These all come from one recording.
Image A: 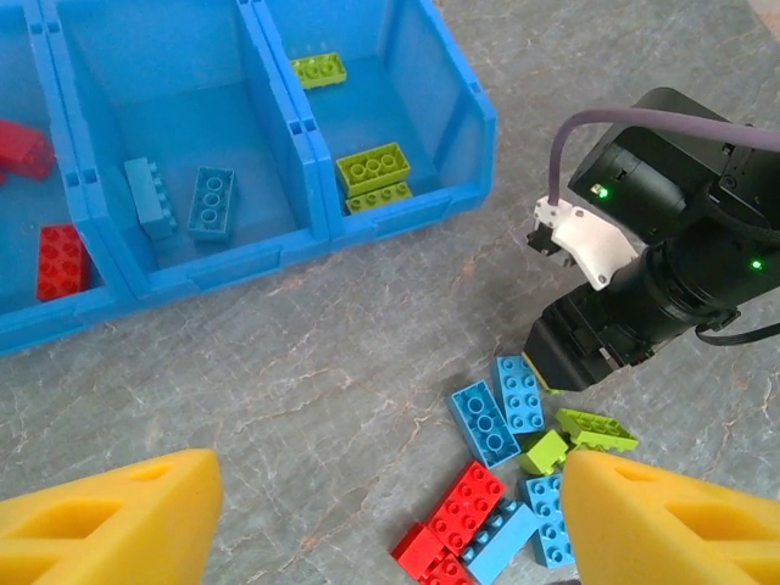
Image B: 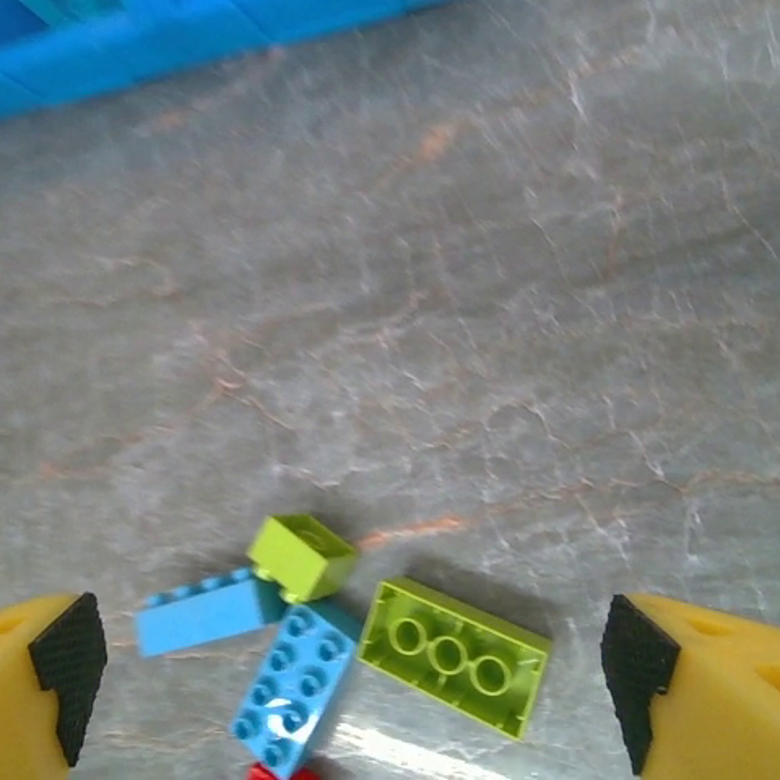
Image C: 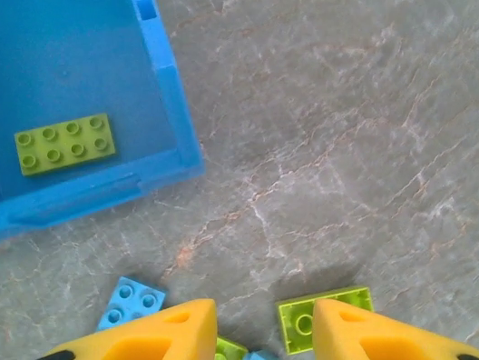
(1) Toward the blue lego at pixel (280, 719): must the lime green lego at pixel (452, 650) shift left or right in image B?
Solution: Left.
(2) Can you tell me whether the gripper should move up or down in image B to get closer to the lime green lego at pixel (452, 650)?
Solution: Down.
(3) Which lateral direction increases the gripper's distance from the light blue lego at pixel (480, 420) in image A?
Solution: Left.
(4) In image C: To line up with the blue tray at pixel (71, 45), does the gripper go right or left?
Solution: Left.
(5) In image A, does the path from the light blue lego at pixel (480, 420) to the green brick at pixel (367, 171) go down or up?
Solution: Up.
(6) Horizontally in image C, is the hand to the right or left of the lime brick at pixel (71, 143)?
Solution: Right.
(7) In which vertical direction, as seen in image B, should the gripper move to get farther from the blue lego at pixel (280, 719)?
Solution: Up.
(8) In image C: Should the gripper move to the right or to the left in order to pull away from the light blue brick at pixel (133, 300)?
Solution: Right.
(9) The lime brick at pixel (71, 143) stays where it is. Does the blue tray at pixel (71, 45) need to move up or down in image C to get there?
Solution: Down.
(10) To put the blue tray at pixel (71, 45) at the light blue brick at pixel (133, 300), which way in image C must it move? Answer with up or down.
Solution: Down.
